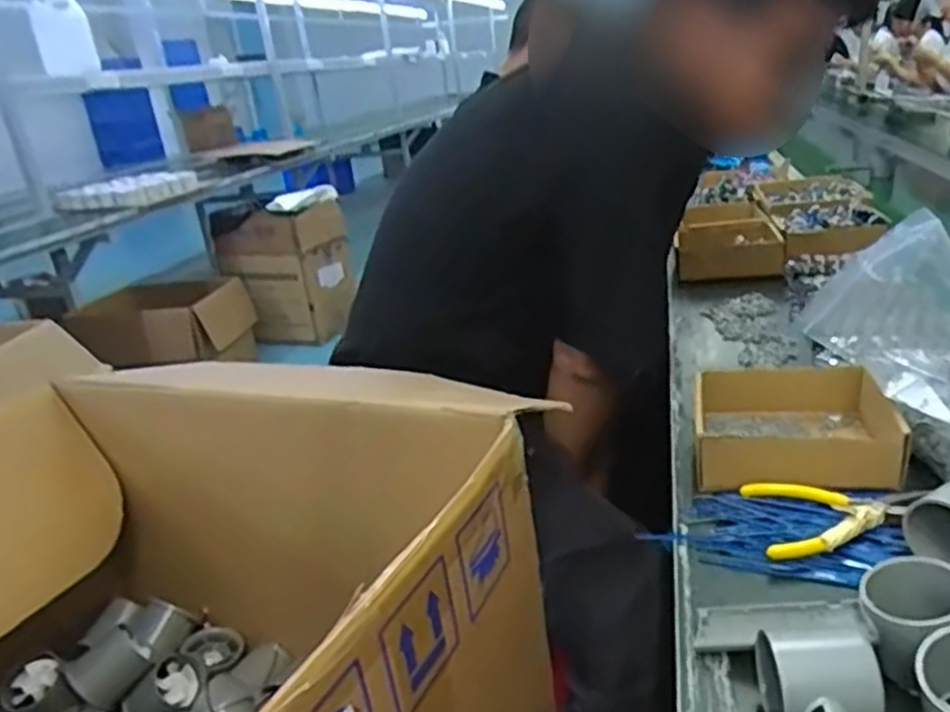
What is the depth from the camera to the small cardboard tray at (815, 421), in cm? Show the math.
Opposite edges: (694, 432), (910, 430)
Physical size across the view ≈ 19.0 cm
Apparent size = √((910 - 694)² + (432 - 430)²) = 216 px
Focal length ≈ 760 px
Depth = focal length · physical size / apparent size = 760 · 19.0 / 216 = 66.9 cm
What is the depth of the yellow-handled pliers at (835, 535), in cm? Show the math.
Opposite edges: (739, 488), (925, 495)
Physical size across the view ≈ 13.8 cm
Apparent size = √((925 - 739)² + (495 - 488)²) = 186 px
Depth = focal length · physical size / apparent size = 760 · 13.8 / 186 = 56.4 cm
